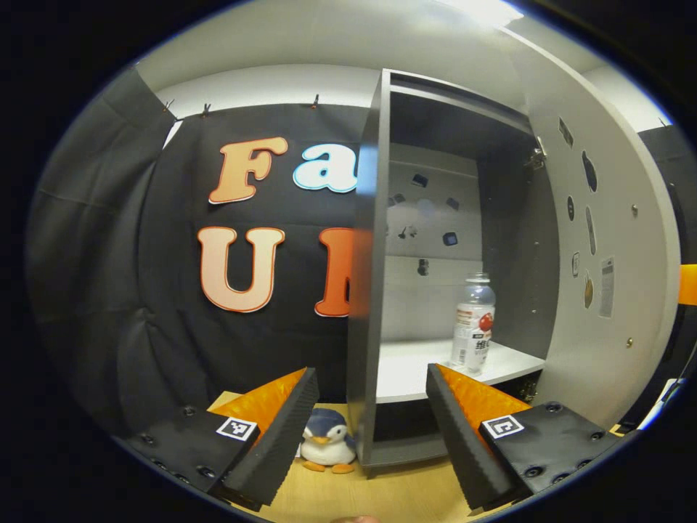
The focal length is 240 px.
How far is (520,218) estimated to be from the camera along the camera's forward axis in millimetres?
402

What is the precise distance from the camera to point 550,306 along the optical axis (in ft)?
0.968

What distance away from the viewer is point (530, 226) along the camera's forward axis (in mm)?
372

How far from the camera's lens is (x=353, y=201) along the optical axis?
0.715 meters

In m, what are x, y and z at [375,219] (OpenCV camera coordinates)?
(0.029, -0.054, 0.252)

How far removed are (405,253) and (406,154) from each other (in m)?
0.323

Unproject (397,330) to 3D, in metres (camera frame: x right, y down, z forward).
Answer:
(0.118, 0.194, 0.535)

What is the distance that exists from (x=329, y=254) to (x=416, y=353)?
38.8 cm

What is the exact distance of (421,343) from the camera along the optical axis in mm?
511

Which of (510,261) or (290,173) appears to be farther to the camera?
(290,173)

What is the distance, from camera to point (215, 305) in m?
0.657

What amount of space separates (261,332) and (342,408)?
0.385m

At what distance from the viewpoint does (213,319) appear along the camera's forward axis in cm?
65.7

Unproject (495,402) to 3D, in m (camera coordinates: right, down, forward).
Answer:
(0.071, 0.080, 0.077)

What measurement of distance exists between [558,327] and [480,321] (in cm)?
17.5

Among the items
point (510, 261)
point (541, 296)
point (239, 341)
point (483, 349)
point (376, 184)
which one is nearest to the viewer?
point (376, 184)

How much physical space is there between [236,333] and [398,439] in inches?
22.79

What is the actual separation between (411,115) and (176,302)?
3.095 feet

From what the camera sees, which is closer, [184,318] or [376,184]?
[376,184]

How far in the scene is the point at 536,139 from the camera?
303mm

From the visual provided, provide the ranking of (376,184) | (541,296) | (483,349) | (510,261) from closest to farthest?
(376,184) < (483,349) < (541,296) < (510,261)

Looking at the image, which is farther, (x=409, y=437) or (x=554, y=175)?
(x=409, y=437)

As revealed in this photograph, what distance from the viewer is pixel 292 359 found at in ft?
2.152
